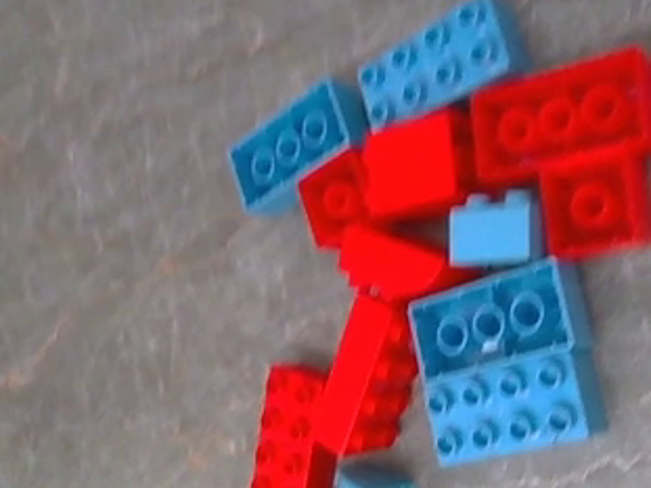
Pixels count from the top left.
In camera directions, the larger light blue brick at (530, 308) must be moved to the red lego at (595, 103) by 20 millimeters right, 69 millimeters up and 18 millimeters back.
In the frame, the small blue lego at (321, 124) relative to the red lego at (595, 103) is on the left.
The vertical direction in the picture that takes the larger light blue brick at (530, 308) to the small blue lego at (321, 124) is up.
